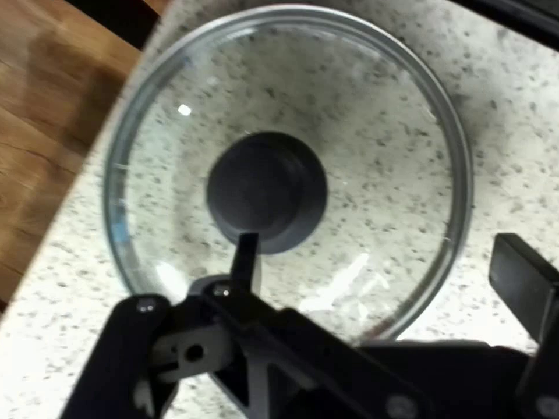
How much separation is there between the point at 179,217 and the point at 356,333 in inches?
4.55

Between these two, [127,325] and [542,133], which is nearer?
[127,325]

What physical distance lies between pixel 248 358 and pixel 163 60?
19.6cm

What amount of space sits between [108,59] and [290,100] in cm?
114.3

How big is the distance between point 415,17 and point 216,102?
4.45 inches

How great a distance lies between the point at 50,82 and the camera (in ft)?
4.070

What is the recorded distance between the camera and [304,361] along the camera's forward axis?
0.083 m

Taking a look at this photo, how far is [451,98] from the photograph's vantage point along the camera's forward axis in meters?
0.212

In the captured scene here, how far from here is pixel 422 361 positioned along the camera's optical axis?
91 millimetres

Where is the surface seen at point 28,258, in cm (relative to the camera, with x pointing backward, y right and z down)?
(-125.3, -71.4, 14.1)

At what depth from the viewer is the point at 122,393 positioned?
0.082 m

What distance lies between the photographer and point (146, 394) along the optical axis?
8.2 cm

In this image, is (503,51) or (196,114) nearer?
(503,51)

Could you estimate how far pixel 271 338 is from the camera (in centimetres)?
9.0

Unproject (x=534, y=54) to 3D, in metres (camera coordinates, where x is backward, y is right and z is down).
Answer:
(-0.205, 0.125, -0.076)

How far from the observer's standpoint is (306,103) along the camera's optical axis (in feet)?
0.744

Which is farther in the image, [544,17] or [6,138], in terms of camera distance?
[6,138]

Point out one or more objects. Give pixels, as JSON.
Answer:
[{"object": "dark knob", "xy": [266, 189]}, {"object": "round glass lid", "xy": [389, 145]}]
